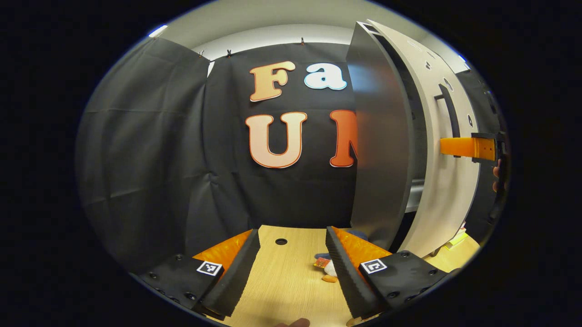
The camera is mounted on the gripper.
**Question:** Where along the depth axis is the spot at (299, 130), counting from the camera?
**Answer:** It's 71.6 cm away.

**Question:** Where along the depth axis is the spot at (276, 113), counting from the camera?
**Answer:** It's 72.4 cm away.

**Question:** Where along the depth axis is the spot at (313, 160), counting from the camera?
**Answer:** It's 72.1 cm away.

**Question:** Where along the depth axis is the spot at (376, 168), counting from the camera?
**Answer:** It's 36.7 cm away.

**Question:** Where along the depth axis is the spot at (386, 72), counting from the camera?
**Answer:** It's 21.6 cm away.

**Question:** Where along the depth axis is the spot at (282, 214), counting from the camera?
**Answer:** It's 79.7 cm away.

